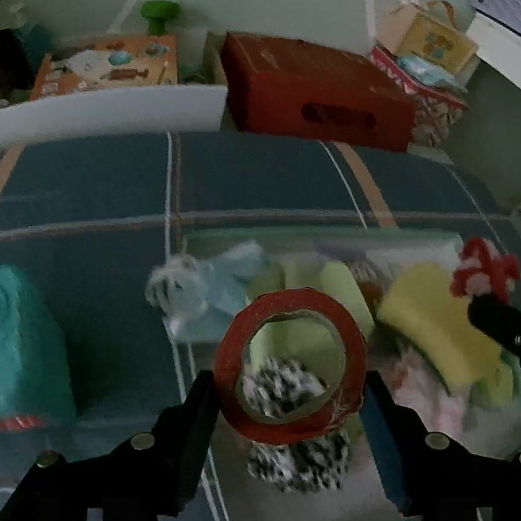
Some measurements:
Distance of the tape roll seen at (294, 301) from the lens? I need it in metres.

I'd estimate 0.115 metres.

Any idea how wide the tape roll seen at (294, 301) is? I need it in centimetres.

Just about 5.4 centimetres.

